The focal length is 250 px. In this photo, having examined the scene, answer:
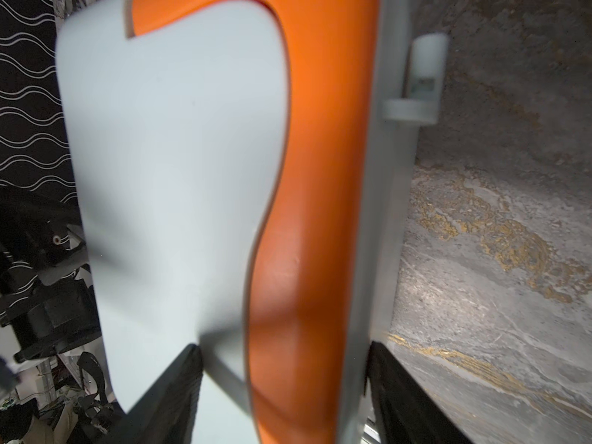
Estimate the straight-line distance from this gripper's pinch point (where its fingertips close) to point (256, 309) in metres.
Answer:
0.028

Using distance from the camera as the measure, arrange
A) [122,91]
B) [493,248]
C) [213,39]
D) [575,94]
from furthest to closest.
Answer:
[493,248], [575,94], [122,91], [213,39]

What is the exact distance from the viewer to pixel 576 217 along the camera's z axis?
15.0 cm

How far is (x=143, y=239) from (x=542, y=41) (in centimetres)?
22.6

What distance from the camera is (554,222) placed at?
0.155 meters

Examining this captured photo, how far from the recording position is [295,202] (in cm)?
6.5

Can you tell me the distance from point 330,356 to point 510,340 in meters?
0.174

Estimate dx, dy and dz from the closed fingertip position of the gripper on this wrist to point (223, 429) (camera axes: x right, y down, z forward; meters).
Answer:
(-0.027, 0.031, 0.007)

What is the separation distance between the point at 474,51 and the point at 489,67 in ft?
0.043

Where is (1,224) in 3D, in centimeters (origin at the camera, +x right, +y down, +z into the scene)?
(-19.4, 0.2, 15.6)

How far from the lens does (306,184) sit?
2.45 inches

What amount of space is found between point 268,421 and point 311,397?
2.3 cm

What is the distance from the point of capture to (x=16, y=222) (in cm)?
15.7

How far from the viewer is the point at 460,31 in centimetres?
15.7

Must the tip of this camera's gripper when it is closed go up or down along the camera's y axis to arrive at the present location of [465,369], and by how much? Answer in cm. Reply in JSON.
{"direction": "down", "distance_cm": 5.5}

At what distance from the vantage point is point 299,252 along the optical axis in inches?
2.74

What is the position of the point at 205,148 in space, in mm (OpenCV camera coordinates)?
(-26, -20, 70)

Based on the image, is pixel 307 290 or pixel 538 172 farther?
pixel 538 172

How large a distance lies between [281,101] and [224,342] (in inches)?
3.17

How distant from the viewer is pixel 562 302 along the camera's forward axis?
16.0 centimetres

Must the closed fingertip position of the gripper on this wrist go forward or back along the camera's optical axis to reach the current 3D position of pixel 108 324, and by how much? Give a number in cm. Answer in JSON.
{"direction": "forward", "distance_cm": 4.5}

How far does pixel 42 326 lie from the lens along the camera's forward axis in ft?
0.999

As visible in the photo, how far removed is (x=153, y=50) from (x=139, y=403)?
0.094m

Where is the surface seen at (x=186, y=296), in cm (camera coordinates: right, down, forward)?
(-4.3, 2.7, 9.6)

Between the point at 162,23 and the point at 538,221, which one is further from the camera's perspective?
the point at 538,221

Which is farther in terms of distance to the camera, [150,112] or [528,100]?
[528,100]

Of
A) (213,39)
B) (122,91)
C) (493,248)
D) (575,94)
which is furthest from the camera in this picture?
(493,248)
